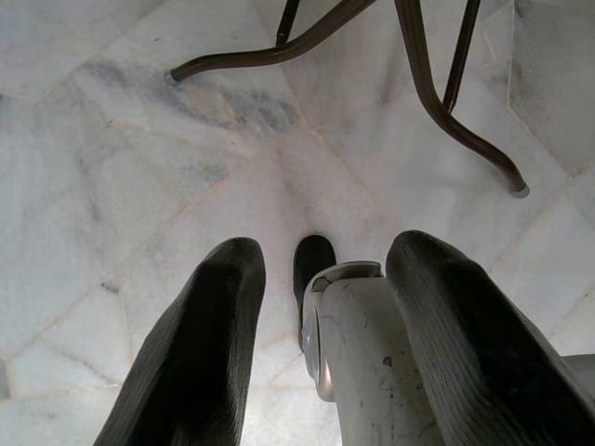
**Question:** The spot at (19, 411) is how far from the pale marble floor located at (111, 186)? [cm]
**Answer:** 39.9 cm

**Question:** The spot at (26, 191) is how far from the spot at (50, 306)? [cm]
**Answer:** 20.6 cm

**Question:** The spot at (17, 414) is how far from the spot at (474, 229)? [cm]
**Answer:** 83.8 cm

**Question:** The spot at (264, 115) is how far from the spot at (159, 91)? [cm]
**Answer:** 19.6 cm

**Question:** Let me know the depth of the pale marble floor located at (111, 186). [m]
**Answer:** 0.665 m

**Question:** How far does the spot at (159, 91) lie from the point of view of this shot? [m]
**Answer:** 0.685 m

